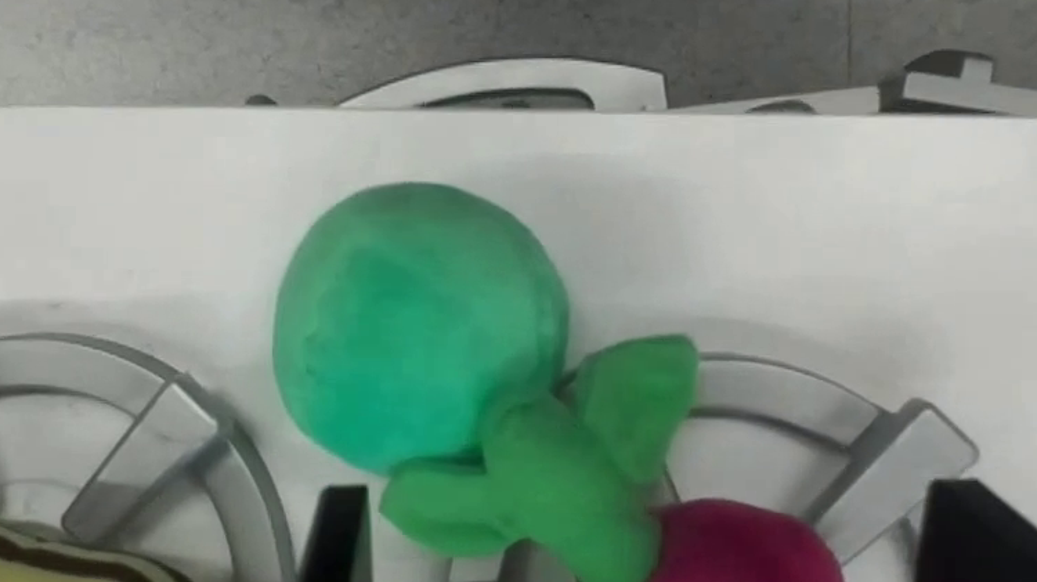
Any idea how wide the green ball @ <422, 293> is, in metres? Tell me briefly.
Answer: The estimated width of the green ball @ <422, 293> is 0.068 metres.
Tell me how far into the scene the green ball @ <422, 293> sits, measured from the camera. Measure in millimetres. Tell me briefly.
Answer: The z-distance from the camera to the green ball @ <422, 293> is 222 millimetres.
